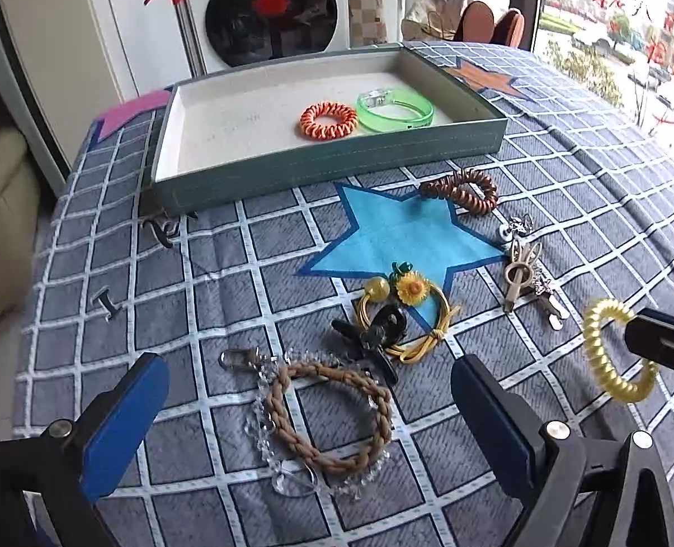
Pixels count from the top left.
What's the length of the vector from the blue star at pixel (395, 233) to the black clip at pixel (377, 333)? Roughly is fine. My estimate is 8 centimetres.
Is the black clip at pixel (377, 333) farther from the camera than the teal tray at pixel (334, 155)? No
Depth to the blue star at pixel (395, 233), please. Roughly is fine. Depth: 22 centimetres.
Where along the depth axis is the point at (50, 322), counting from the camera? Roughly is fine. Estimated at 18 centimetres.
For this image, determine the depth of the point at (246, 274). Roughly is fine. Roughly 20 centimetres.
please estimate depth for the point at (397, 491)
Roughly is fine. Looks like 13 centimetres.
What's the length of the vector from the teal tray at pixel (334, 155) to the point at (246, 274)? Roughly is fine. About 10 centimetres apart.
